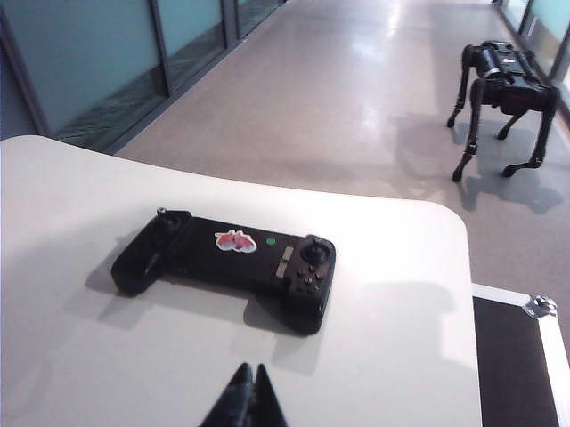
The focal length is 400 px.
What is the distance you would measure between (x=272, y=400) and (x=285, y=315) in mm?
294

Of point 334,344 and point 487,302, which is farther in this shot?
point 487,302

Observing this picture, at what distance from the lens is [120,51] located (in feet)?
6.23

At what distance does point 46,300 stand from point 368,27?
3.80 metres

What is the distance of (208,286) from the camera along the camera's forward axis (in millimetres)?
432

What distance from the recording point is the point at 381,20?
3.81 metres

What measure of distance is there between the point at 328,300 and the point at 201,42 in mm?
2671

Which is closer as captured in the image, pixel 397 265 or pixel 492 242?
pixel 397 265

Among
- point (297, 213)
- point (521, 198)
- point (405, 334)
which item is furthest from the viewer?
point (521, 198)

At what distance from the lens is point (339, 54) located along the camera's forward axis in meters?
3.11

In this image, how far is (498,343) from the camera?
0.60 meters

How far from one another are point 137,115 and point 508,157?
1895 millimetres

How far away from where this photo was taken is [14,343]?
14.87 inches

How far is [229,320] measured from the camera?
1.310ft

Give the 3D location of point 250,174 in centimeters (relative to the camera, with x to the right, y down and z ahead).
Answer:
(-18.1, -17.1, 184.8)

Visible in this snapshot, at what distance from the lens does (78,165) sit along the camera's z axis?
0.61 m

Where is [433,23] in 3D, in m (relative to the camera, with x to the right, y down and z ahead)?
(1.324, -1.748, 3.767)

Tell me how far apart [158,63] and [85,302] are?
208.6 centimetres

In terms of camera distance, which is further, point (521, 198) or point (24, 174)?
point (521, 198)

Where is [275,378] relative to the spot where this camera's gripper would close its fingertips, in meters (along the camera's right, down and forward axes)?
(-0.004, 0.108, 0.258)

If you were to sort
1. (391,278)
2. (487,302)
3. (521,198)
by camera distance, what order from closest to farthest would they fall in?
(391,278) → (487,302) → (521,198)

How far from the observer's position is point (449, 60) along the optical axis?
3024mm

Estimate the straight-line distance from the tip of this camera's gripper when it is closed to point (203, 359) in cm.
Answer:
29.7

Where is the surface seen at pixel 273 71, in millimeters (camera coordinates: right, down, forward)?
(-114, -985, 2838)

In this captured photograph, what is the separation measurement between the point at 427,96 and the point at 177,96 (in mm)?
1546

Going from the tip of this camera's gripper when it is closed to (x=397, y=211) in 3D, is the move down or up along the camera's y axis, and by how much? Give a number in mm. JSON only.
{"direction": "up", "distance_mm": 38}

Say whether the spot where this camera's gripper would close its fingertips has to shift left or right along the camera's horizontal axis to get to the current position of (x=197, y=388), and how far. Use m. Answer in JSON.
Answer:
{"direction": "left", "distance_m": 0.070}
